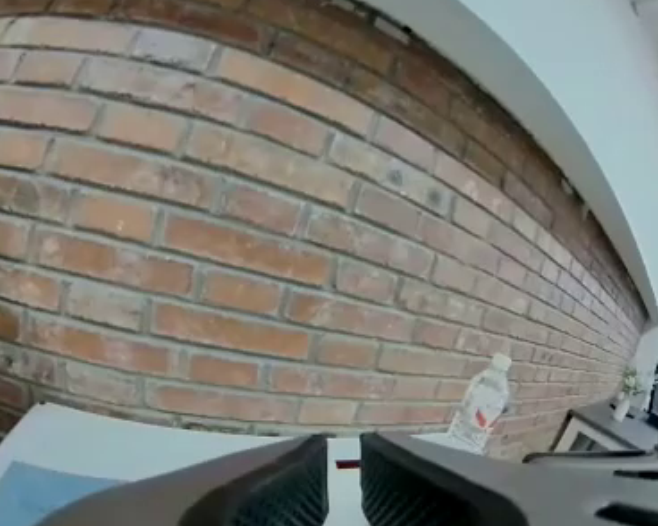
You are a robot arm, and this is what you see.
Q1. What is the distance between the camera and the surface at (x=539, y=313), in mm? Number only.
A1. 621

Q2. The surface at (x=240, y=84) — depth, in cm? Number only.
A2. 33.5

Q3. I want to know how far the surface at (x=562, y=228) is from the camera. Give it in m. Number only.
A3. 0.622

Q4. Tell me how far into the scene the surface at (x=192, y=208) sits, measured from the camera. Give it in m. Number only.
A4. 0.332

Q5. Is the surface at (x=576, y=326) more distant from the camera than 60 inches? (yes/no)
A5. no

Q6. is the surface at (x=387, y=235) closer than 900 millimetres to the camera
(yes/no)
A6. yes

